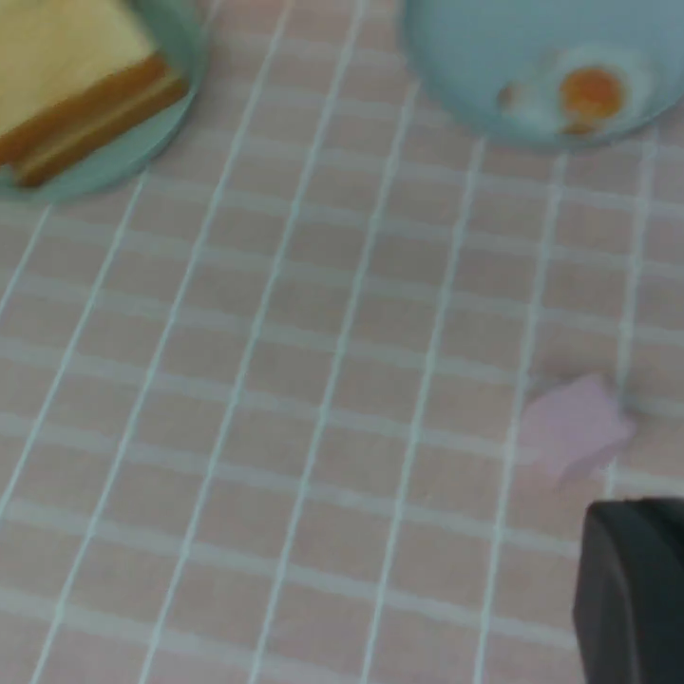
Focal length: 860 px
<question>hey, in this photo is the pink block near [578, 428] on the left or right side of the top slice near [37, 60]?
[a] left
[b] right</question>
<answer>[b] right</answer>
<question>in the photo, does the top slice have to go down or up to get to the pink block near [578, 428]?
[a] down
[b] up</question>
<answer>[a] down</answer>
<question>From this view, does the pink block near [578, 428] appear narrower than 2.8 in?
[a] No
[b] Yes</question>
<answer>[b] Yes</answer>
